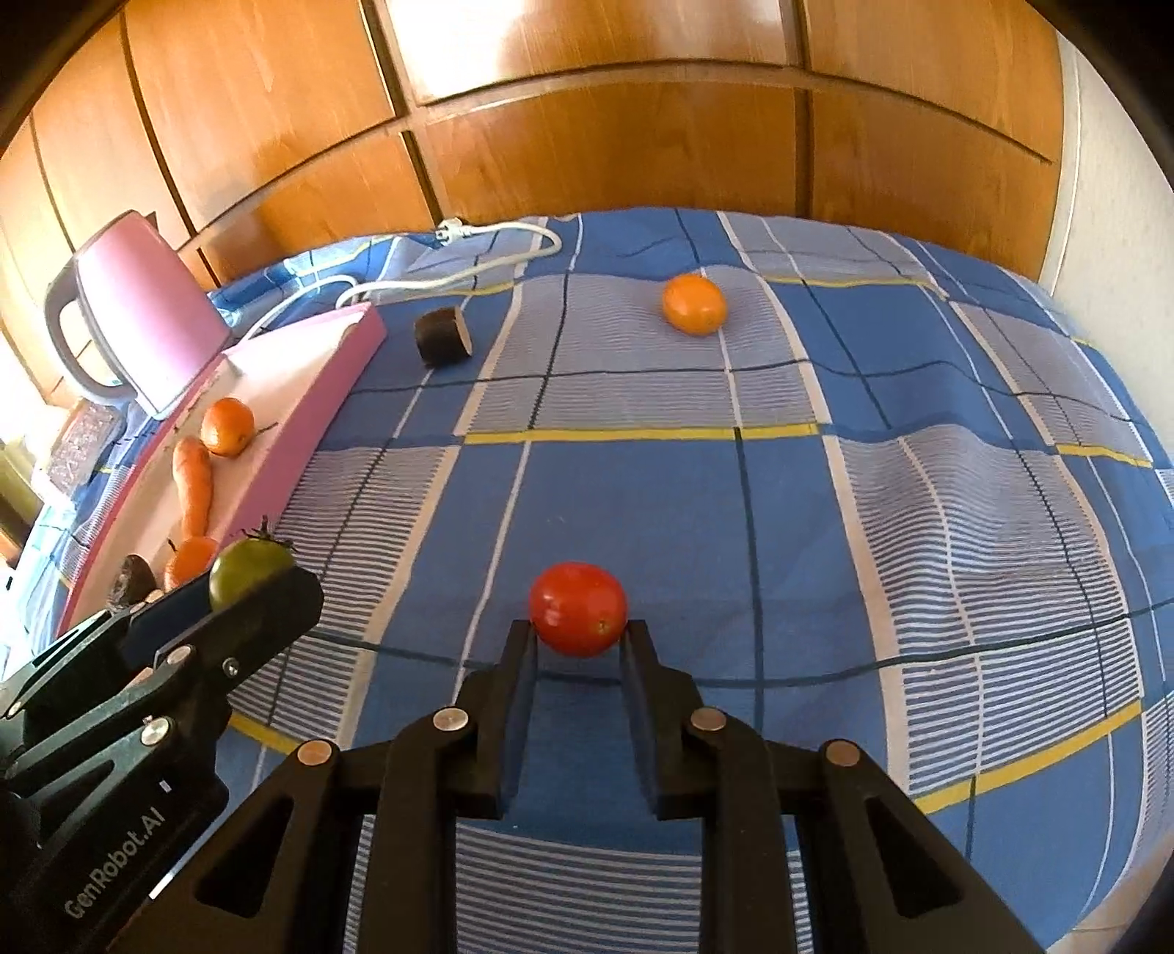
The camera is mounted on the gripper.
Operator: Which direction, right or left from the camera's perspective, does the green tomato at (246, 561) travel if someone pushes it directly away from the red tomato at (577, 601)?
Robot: Left
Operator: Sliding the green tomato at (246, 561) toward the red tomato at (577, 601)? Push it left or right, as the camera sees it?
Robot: Right
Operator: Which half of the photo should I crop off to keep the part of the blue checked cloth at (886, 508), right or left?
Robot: Left
